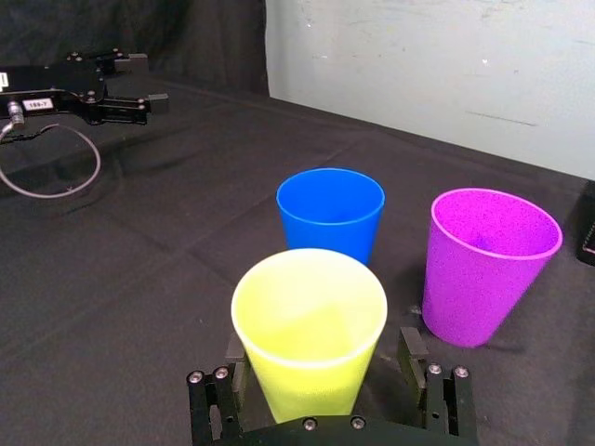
- front-most of the spot at pixel x=514, y=231, the spot at pixel x=418, y=159: spot at pixel x=514, y=231
- the spot at pixel x=12, y=336 vs the spot at pixel x=466, y=140 closest: spot at pixel x=12, y=336
- the spot at pixel x=188, y=303/the spot at pixel x=310, y=368 farther from lens: spot at pixel x=188, y=303
- est. distance the spot at pixel x=418, y=159 to the spot at pixel x=276, y=82 (cm): 66
